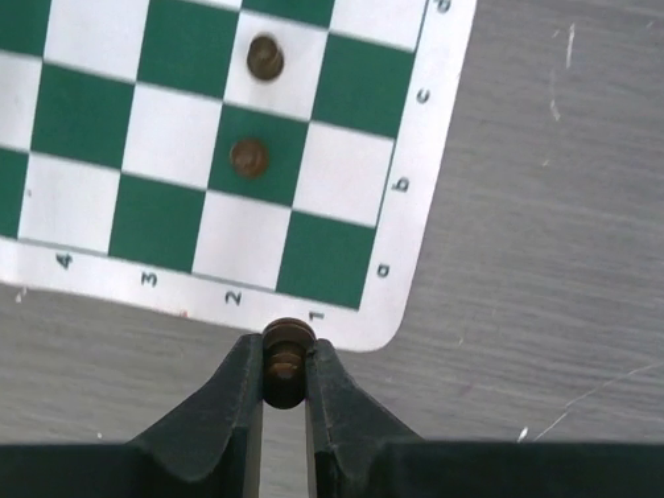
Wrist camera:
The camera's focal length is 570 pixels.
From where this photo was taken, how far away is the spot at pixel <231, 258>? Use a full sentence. The spot at pixel <231, 258> lies at roughly 0.245 metres from the camera.
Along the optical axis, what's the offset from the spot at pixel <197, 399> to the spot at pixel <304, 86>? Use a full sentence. Seen from the camera, the spot at pixel <304, 86> lies further off than the spot at pixel <197, 399> by about 0.144 metres.
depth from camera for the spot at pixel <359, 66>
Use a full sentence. The estimated depth of the spot at pixel <359, 66> from the camera is 0.242 metres.
